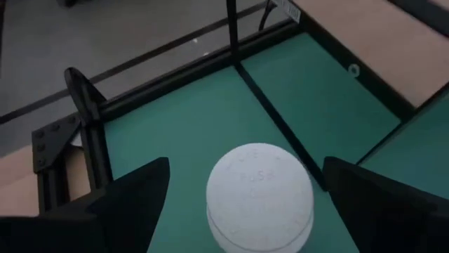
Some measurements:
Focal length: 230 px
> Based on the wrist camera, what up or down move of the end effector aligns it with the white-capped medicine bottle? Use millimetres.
Down: 8 millimetres
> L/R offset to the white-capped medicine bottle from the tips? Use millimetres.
Right: 5 millimetres
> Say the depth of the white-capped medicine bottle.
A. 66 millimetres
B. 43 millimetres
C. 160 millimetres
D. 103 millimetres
D. 103 millimetres
